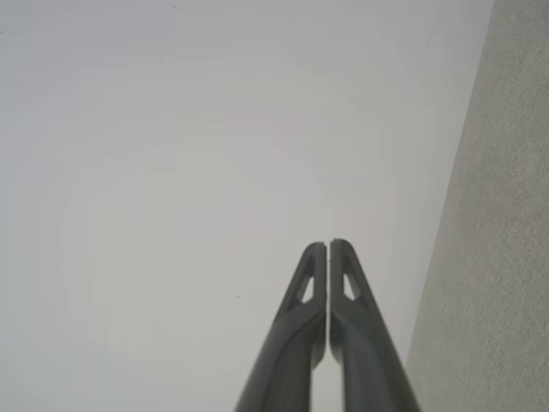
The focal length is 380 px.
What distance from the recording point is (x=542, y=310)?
0.726ft

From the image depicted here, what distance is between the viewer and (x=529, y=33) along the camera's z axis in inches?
9.70

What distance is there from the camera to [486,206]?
0.31 metres

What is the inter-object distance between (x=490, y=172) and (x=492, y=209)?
0.109 feet

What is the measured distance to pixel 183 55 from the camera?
0.47m

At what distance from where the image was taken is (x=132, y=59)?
19.02 inches

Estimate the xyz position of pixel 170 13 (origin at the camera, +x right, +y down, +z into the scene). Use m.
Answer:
(-0.123, -0.229, 0.453)

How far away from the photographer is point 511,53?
0.27 meters

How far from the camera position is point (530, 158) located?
0.24 metres

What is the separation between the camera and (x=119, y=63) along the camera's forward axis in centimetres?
48.8

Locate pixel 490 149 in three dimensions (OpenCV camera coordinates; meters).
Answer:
(0.189, -0.049, 0.307)

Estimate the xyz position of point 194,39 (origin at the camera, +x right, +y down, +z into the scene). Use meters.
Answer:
(-0.096, -0.202, 0.463)

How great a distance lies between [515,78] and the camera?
0.870 ft
